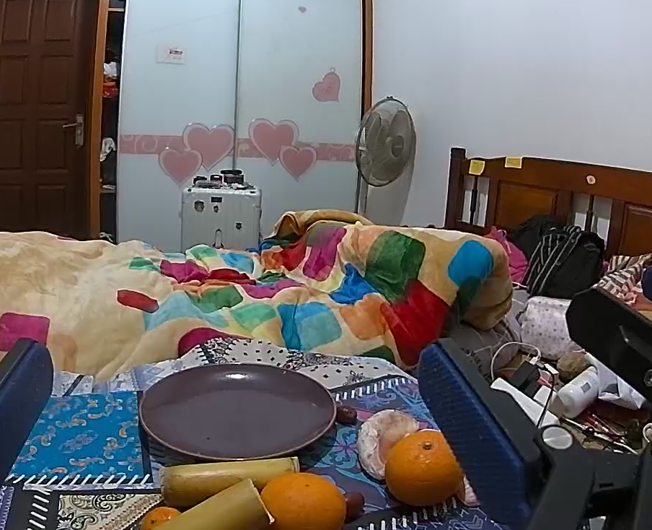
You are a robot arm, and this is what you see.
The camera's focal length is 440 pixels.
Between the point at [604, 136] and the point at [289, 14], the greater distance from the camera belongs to the point at [289, 14].
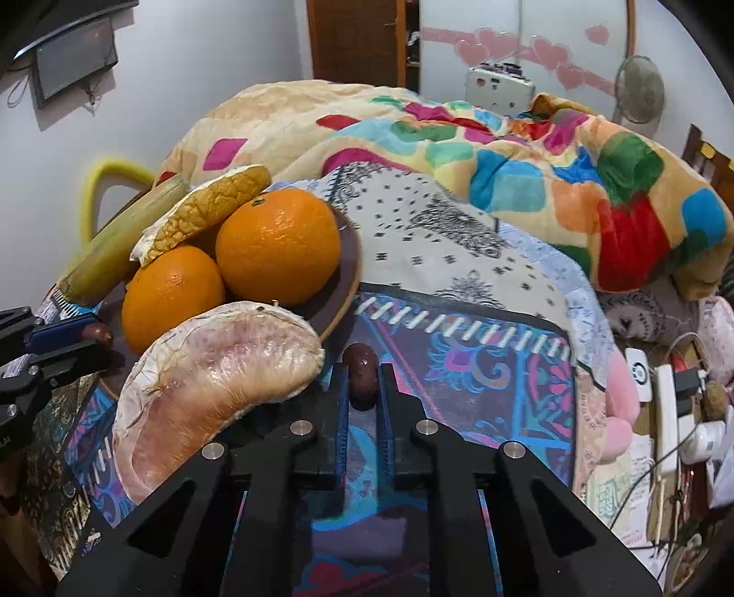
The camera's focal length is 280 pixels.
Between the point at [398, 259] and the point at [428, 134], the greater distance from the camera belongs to the point at [428, 134].
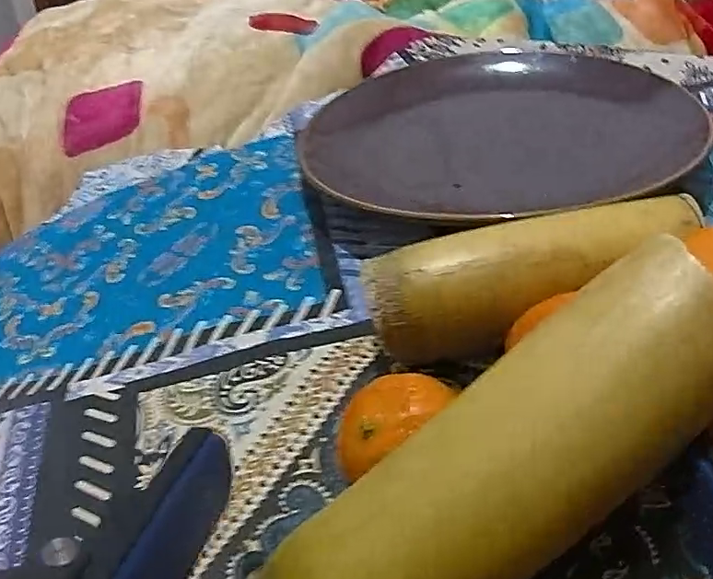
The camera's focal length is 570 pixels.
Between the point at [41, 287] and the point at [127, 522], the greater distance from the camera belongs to the point at [41, 287].
